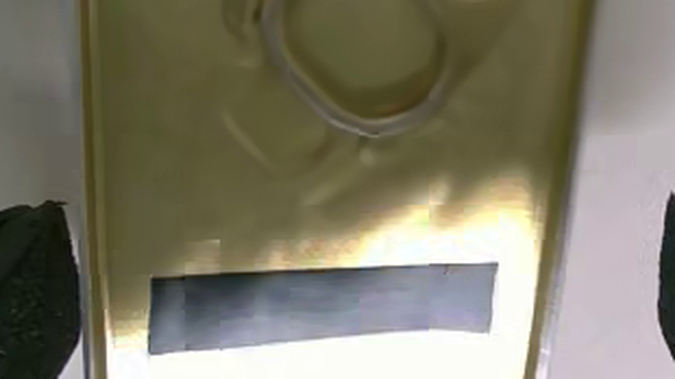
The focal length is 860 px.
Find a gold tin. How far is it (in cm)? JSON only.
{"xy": [332, 170], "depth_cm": 12.9}
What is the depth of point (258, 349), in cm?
13.4
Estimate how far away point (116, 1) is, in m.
0.12
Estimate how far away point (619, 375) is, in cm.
18.3
